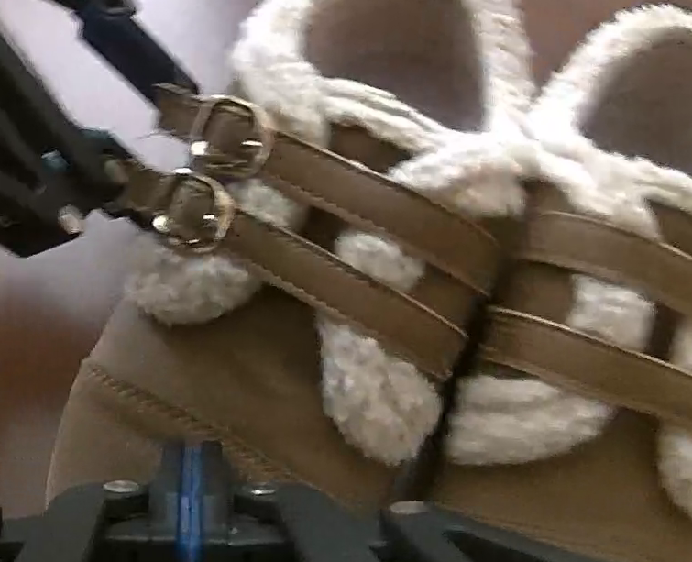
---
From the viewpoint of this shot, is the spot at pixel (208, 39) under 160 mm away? No
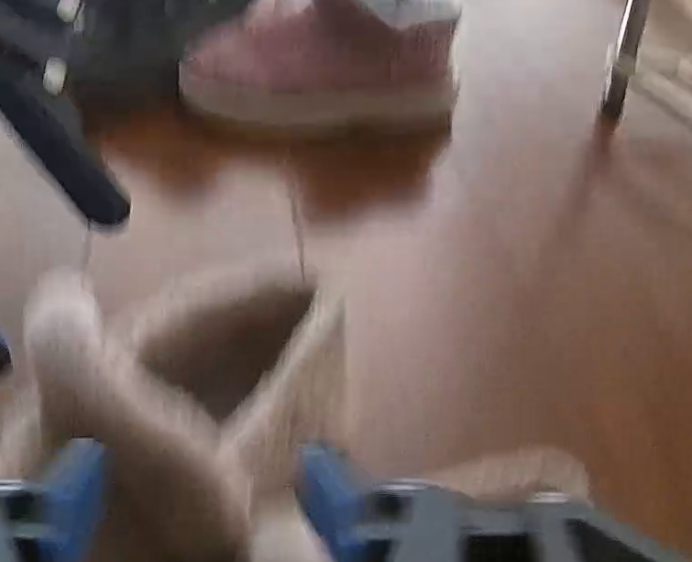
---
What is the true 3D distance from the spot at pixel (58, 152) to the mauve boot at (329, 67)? Around 345 mm.
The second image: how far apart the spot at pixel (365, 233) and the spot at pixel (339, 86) ~141 mm
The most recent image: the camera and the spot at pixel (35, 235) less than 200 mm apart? No
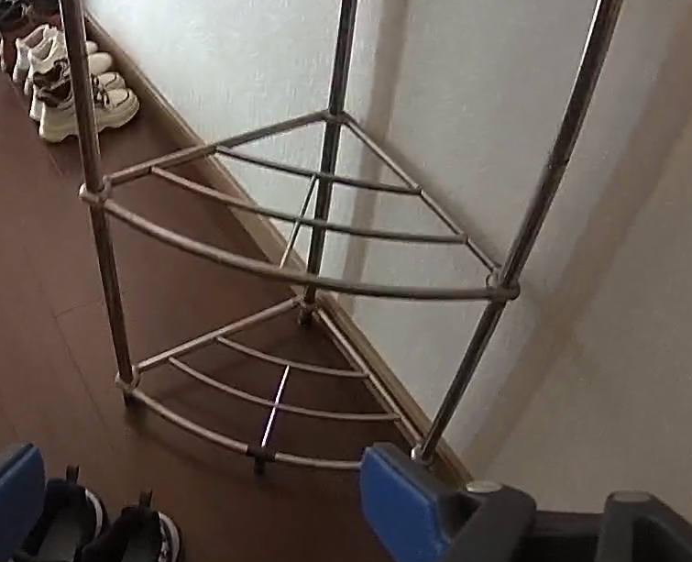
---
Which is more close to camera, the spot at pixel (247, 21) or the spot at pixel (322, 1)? The spot at pixel (322, 1), it seems.
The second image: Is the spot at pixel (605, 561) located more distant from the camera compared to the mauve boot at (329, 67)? No
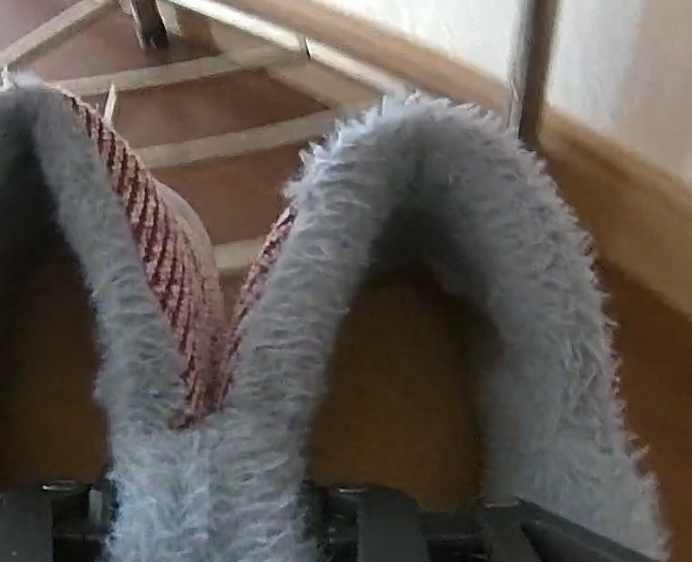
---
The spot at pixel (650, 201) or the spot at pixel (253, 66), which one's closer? Looks like the spot at pixel (650, 201).
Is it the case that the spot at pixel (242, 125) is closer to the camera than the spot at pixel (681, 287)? No
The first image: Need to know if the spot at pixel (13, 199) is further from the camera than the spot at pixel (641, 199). No
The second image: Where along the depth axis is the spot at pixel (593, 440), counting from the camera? Around 369 mm.
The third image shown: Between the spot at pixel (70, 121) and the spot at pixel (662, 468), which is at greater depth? Looks like the spot at pixel (70, 121).
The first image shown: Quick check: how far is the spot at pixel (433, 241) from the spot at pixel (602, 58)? Looks like 85 mm.
